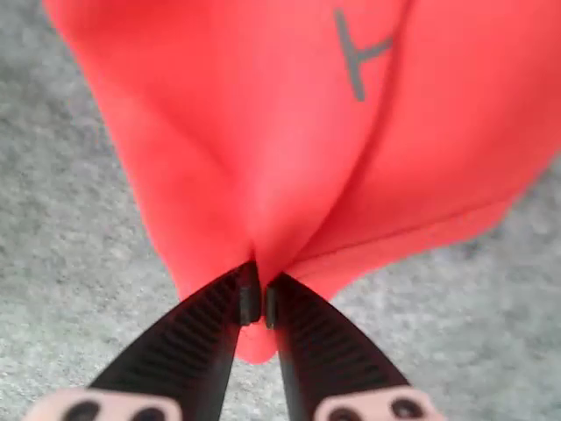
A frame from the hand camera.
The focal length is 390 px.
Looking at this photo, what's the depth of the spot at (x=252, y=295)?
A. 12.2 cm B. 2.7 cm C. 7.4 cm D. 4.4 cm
A
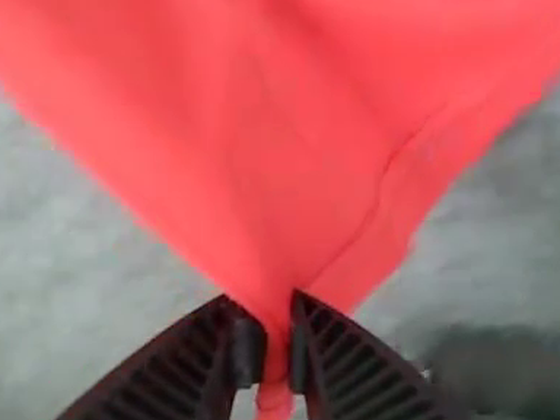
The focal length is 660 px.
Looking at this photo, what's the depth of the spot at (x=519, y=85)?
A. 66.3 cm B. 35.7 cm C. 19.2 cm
C
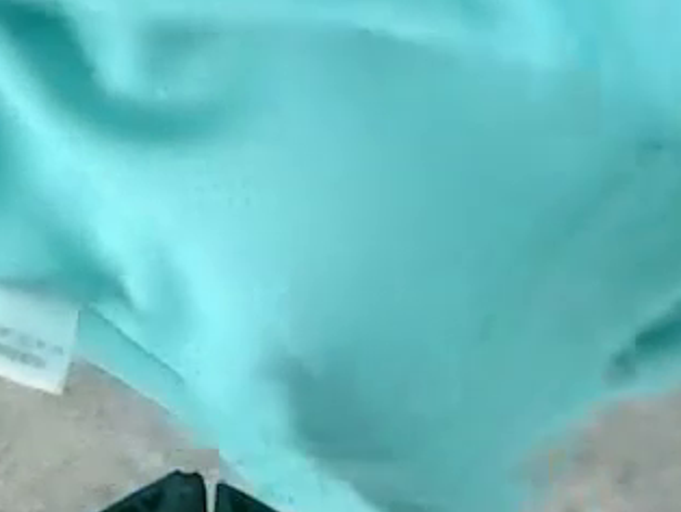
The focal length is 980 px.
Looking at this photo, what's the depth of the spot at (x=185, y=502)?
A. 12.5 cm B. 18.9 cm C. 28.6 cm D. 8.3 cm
A
